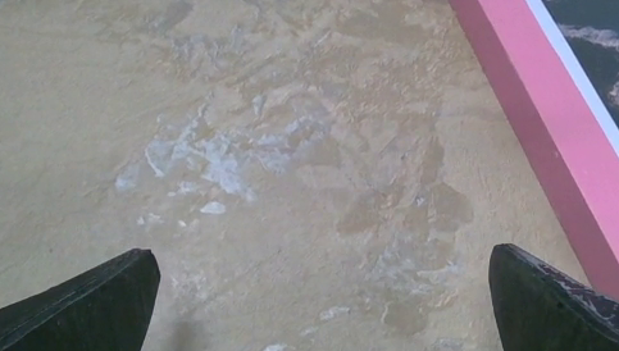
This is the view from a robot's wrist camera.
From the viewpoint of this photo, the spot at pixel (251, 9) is 23.9 centimetres away.
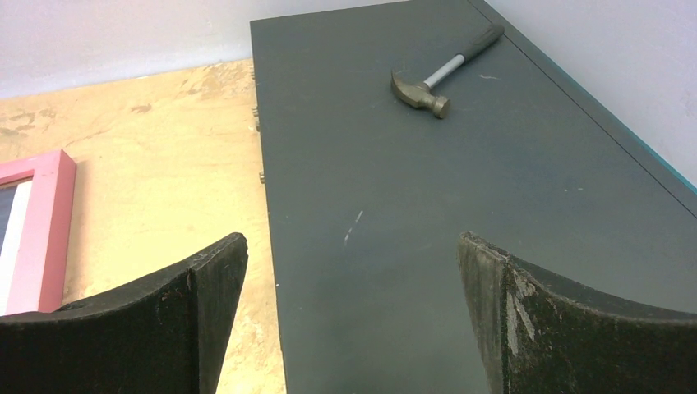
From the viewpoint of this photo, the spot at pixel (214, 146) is 34.7 centimetres away.
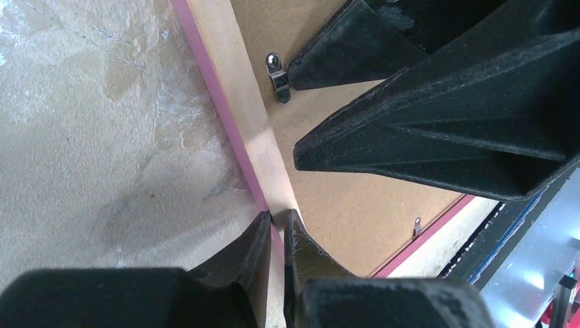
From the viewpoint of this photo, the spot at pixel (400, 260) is 24.5 centimetres away.
